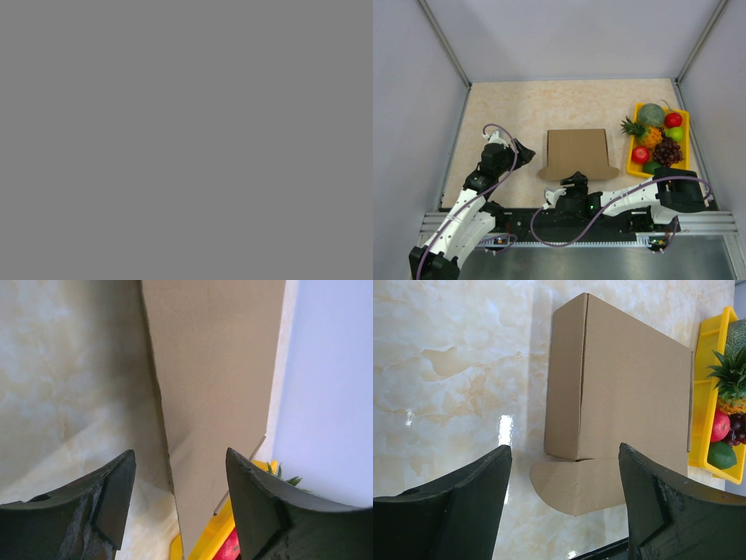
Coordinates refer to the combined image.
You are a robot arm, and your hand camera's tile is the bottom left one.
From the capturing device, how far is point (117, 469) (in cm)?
10.7

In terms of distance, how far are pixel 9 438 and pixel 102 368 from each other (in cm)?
7.3

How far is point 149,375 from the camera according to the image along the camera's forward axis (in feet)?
0.69

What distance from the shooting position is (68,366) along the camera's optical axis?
0.14 meters

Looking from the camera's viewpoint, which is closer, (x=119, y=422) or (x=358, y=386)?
(x=119, y=422)

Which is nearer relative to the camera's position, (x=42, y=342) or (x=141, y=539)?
(x=42, y=342)

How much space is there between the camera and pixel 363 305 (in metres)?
0.52

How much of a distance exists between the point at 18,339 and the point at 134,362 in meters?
0.08

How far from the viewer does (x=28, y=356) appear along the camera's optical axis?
12.6cm

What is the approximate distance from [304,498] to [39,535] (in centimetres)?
7.5

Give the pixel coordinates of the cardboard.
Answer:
[216, 367]

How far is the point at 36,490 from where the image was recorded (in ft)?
0.48

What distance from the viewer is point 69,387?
150mm

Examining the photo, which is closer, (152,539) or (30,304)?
(30,304)

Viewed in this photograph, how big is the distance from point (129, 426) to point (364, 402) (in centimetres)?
66.8

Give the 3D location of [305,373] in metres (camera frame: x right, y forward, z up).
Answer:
(0.346, 0.657, 0.140)

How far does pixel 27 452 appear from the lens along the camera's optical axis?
138 millimetres

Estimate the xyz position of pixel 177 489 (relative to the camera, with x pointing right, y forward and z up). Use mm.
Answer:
(-7, 177, -53)
